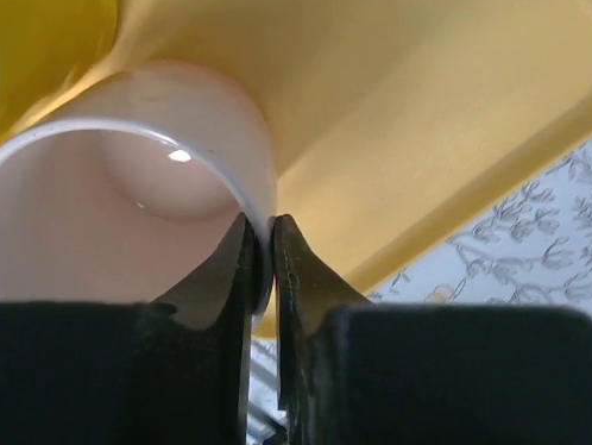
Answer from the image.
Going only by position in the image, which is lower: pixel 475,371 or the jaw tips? pixel 475,371
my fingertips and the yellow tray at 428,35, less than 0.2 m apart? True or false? true
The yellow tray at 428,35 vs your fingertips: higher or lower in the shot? higher
